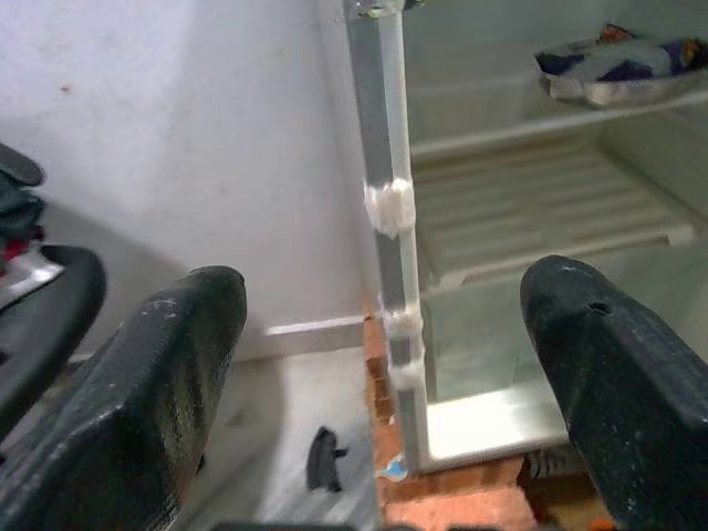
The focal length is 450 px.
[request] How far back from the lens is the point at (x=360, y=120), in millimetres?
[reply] The camera is 286mm from the point at (x=360, y=120).
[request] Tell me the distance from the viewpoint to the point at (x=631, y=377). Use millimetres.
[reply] The depth is 63mm.
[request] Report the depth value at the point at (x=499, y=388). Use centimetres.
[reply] 64.6cm from the camera.
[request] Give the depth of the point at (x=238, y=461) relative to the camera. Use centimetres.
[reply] 87.8cm.
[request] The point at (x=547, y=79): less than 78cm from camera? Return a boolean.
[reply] true
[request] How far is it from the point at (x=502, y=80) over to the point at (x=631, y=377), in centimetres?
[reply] Just about 35.6cm.
